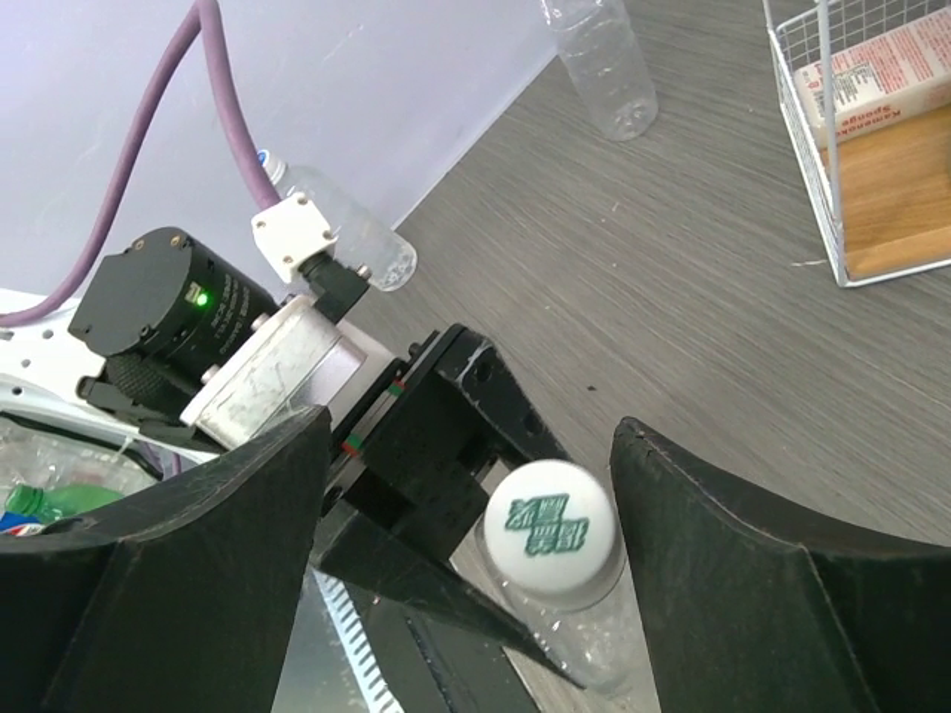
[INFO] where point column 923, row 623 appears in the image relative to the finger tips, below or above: below
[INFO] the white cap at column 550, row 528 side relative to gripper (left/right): right
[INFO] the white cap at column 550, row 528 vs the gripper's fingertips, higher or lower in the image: lower
